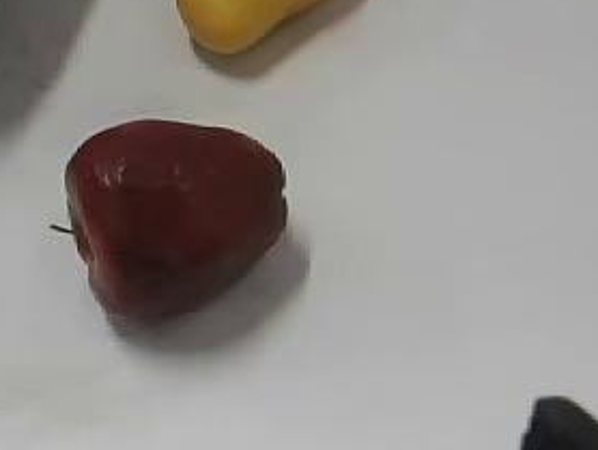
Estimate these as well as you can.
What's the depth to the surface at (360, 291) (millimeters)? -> 405
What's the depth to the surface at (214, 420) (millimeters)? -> 372
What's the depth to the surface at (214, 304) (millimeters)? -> 402
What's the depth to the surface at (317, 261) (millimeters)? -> 414
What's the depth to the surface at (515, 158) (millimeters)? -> 446
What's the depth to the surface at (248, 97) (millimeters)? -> 478
